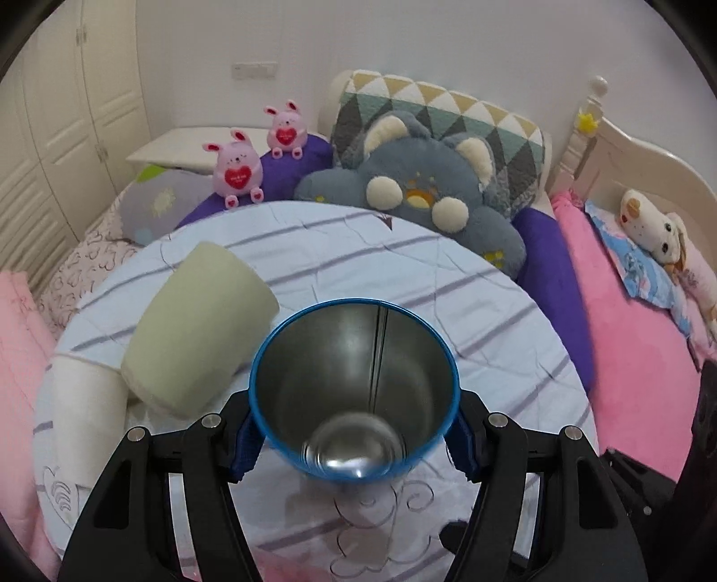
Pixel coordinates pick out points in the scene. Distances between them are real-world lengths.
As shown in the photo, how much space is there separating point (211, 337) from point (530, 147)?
91.5 centimetres

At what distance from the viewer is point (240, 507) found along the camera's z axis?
0.413 feet

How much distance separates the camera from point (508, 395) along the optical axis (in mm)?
188

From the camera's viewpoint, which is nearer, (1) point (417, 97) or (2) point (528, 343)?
(2) point (528, 343)

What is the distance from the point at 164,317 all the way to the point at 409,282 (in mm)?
202

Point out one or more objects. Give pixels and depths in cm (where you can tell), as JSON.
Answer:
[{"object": "pale green cup", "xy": [196, 331], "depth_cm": 13.7}, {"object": "white cup", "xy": [85, 421]}, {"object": "blue cup", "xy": [355, 394], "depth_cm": 13.0}, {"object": "grey plush pillow", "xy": [421, 193], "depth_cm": 66.0}]

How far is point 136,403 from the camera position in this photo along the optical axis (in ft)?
0.499

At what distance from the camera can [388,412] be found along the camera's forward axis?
12.8cm

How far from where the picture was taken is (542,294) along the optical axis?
0.475 m

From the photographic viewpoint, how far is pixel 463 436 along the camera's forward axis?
0.237 ft

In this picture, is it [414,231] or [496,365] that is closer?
[496,365]

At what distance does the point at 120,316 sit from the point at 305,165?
0.624 m

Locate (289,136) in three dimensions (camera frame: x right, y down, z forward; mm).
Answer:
(-170, -425, 645)

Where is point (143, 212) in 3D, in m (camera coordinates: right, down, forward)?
(-0.767, -0.302, 0.769)

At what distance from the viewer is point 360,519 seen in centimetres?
13.1

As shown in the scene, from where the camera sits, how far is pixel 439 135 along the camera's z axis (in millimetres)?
674

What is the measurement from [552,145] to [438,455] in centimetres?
104.8

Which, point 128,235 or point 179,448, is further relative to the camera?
point 128,235
